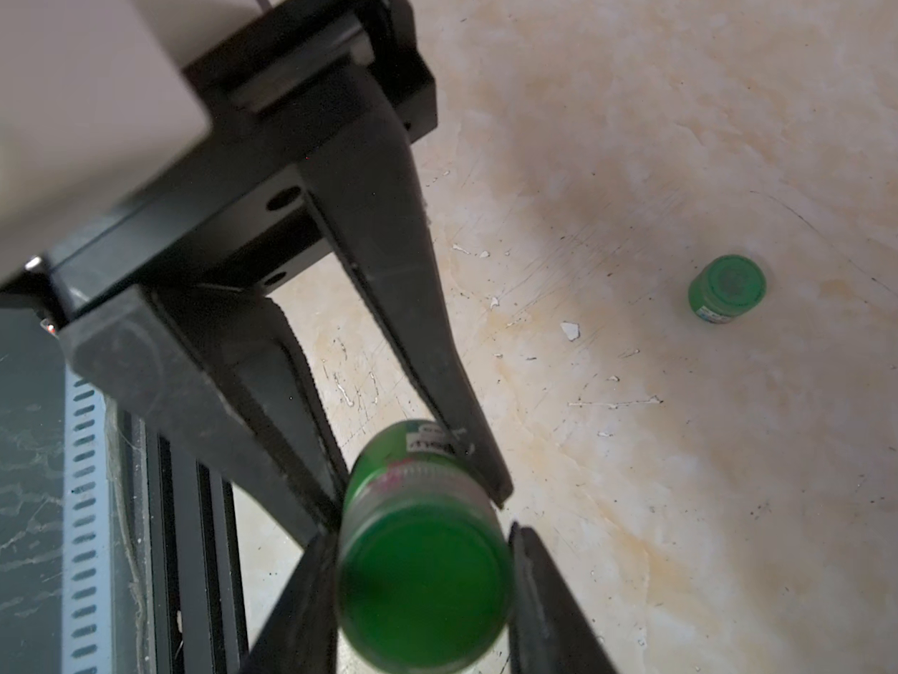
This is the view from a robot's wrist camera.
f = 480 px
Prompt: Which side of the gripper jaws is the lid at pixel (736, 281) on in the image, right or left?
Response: right

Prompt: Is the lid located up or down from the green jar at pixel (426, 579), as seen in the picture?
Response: up

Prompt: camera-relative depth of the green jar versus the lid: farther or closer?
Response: closer

